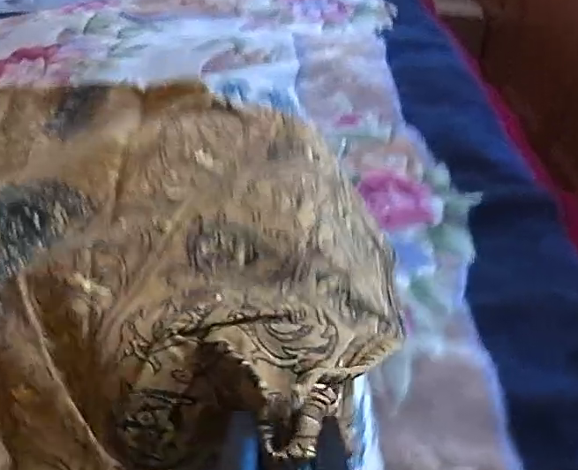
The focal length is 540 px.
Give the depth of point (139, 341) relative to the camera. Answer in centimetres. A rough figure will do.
14
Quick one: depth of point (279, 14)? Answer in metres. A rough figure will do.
1.11
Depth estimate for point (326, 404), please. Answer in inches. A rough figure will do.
5
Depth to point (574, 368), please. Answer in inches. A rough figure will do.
18
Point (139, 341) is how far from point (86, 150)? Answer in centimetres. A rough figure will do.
11
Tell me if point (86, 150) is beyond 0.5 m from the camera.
Nope.
